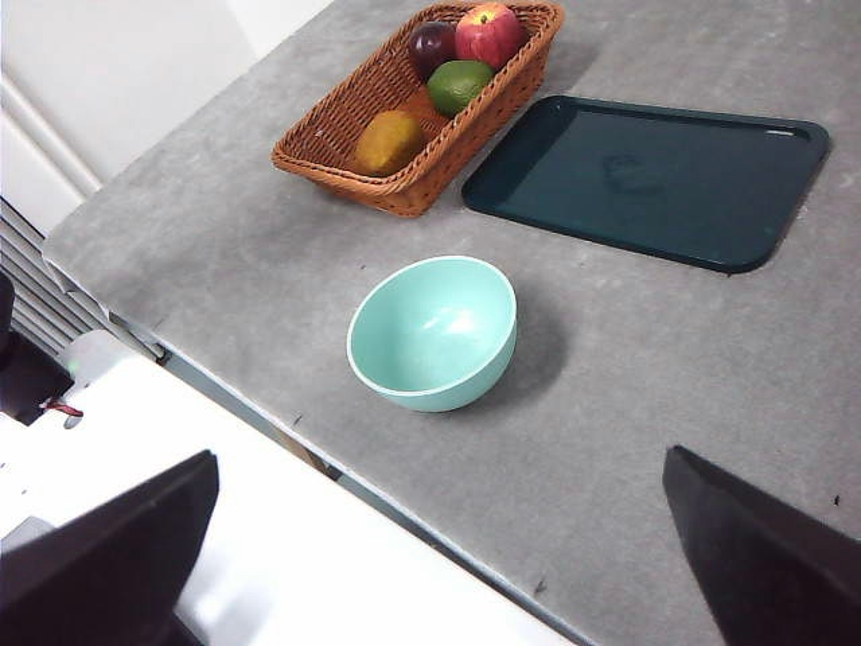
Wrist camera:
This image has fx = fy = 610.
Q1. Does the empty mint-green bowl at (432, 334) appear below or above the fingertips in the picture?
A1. The empty mint-green bowl at (432, 334) appears above the fingertips in the picture.

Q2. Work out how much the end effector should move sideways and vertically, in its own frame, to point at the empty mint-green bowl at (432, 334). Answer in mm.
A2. It's 7 mm to the left and 105 mm down.

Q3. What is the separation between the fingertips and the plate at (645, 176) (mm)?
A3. Looks like 440 mm.

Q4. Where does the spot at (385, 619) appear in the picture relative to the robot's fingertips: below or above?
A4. In the picture, the spot at (385, 619) is below the robot's fingertips.

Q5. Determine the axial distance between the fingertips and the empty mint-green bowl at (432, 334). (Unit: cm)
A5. 33 cm.

